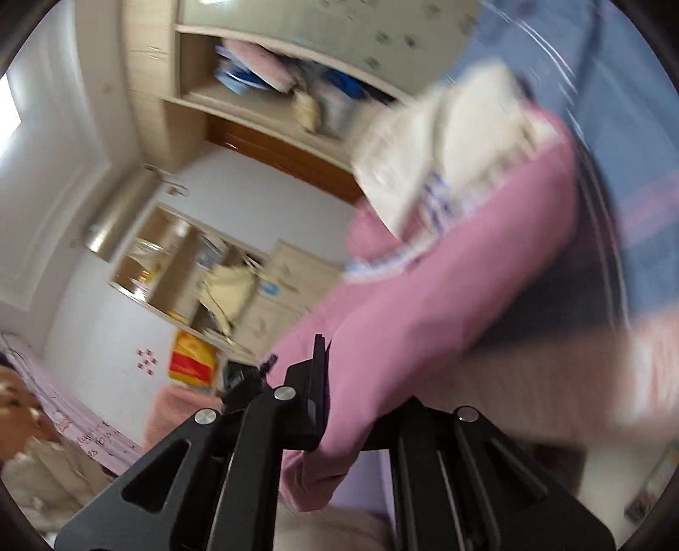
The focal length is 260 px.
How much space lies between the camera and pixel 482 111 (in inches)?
11.09

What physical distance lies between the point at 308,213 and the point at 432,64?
181.8cm

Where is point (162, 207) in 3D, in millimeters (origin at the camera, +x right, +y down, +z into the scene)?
(-1584, -630, 1926)

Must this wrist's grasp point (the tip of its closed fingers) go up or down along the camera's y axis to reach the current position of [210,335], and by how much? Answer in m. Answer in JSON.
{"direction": "down", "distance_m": 0.407}

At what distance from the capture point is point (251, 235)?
220.0cm

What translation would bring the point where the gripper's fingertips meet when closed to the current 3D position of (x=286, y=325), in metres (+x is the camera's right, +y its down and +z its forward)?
(-0.327, 0.279, 1.508)

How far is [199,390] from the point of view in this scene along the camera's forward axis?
5.280ft

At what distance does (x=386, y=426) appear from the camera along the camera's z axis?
3.04 inches

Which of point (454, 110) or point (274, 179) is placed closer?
point (454, 110)

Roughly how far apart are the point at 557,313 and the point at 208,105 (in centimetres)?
199.4

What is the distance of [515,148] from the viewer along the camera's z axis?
0.229 m

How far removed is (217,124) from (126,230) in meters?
1.329

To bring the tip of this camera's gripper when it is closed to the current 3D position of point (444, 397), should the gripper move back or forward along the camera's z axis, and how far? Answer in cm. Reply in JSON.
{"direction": "forward", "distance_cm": 12.4}

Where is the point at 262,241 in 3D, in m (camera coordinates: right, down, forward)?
(-0.654, -0.305, 2.219)

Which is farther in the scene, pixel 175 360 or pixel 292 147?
pixel 292 147

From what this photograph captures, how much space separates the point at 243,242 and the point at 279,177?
0.824 m

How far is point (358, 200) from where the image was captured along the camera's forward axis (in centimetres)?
254.2

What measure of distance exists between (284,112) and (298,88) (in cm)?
25.9

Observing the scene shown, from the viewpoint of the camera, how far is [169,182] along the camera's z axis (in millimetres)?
2052

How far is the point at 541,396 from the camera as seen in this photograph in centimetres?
14.0

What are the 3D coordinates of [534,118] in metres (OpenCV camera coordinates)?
(0.235, -0.188, 0.200)

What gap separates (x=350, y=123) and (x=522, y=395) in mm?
1552

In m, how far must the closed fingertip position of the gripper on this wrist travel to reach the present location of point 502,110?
0.362

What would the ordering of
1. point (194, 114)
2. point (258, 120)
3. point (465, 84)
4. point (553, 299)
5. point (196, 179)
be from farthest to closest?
1. point (196, 179)
2. point (194, 114)
3. point (258, 120)
4. point (465, 84)
5. point (553, 299)

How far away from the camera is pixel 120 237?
1.755m

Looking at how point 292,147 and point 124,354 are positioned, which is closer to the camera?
point 124,354

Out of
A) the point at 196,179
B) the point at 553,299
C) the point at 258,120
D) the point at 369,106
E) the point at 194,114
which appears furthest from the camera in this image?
the point at 196,179
